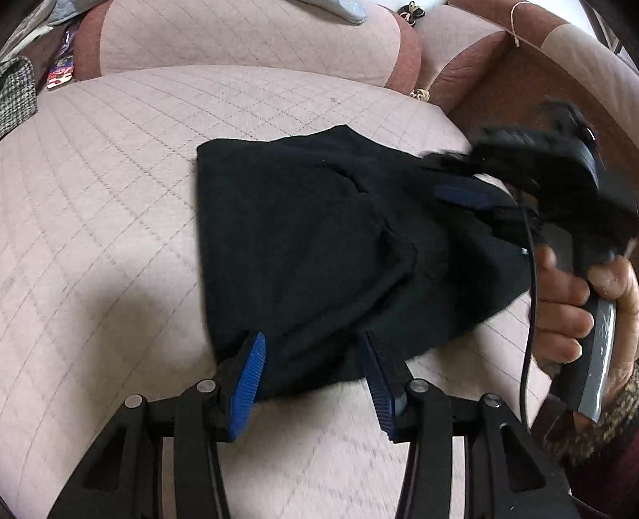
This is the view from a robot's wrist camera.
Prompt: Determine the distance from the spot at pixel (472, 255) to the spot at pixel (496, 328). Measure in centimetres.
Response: Approximately 7.9 centimetres.

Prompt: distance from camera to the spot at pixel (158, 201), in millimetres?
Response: Approximately 160 millimetres.

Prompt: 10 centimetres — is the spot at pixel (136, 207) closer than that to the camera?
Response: No.

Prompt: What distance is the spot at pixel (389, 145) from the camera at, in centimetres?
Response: Approximately 31.1 centimetres.

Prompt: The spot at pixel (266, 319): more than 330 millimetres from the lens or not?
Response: No.

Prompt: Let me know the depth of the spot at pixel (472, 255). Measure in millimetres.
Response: Approximately 202 millimetres.

